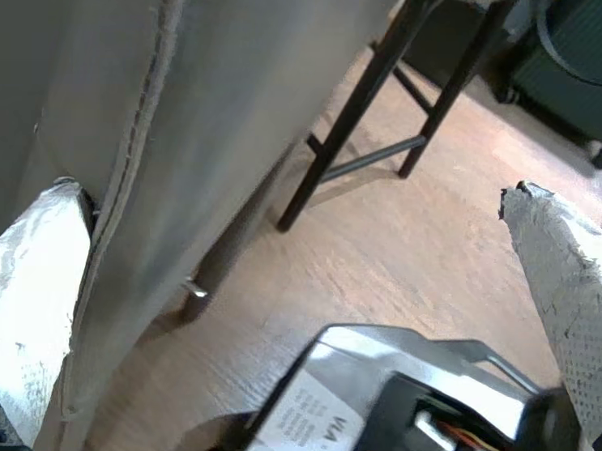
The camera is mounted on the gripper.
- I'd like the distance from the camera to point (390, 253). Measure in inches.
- Approx. 47.1 inches.
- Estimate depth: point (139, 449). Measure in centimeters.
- Approx. 72.4 centimeters.
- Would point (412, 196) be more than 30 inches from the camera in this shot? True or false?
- True.
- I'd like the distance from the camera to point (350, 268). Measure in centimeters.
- Approx. 111.5 centimeters.
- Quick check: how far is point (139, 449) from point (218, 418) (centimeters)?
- Approx. 12.9 centimeters.
